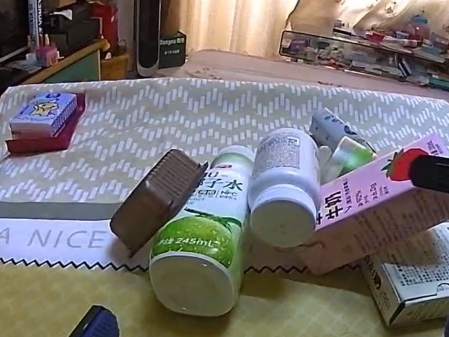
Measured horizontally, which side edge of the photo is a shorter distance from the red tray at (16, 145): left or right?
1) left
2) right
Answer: 1)
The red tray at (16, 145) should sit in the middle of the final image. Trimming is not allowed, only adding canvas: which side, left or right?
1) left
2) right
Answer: 1)
